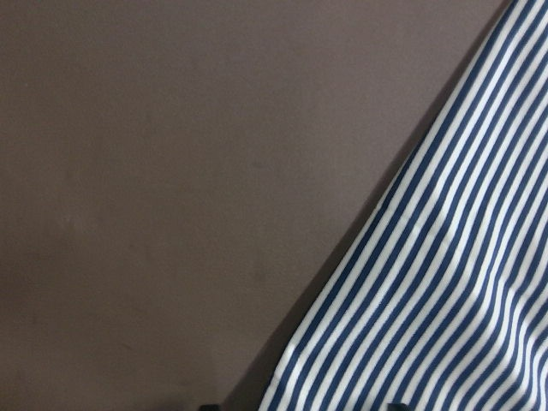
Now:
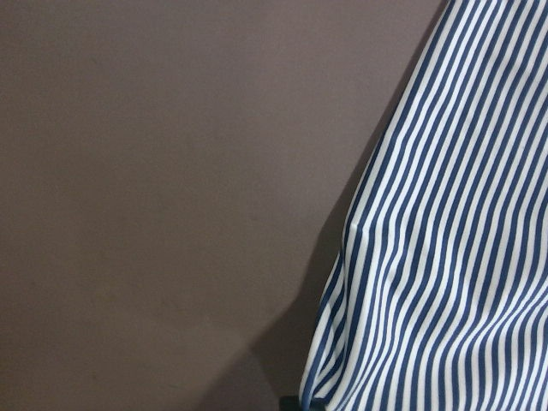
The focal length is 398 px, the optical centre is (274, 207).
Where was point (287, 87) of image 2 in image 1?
[325, 17]
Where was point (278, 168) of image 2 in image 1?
[298, 111]
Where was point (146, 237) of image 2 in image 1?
[126, 164]
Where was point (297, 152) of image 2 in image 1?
[323, 97]
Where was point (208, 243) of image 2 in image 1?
[198, 184]
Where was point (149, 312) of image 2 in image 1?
[114, 253]
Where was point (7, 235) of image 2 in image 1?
out of view
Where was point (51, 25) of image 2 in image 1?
out of view
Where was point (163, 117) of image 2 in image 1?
[171, 24]
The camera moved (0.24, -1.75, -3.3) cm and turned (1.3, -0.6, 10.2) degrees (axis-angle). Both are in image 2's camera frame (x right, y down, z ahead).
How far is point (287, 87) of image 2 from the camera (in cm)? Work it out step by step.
Match in image 1: (325, 17)
Lens distortion: small
With the camera's turn undone = (325, 17) rotated by (-1.3, 0.6, -10.2) degrees = (295, 21)
Shift in y = 21 − 87 = -66 px
Pixels from centre = 21 − 207 = -186 px
Depth = (focal length × move down − pixels from centre × move ahead) ÷ shift = (398 × (-1.75) − (-186) × (-3.3)) ÷ (-66) = (-696.5 − 613.8) ÷ (-66) = -1310.3 ÷ (-66) = 19.9 cm
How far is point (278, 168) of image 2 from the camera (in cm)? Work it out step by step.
Match in image 1: (298, 111)
Lens distortion: small
With the camera's turn undone = (298, 111) rotated by (-1.3, 0.6, -10.2) degrees = (286, 117)
Shift in y = 117 − 168 = -51 px
Pixels from centre = 117 − 207 = -90 px
Depth = (focal length × move down − pixels from centre × move ahead) ÷ shift = (398 × (-1.75) − (-90) × (-3.3)) ÷ (-51) = (-696.5 − 297) ÷ (-51) = -993.5 ÷ (-51) = 19.5 cm
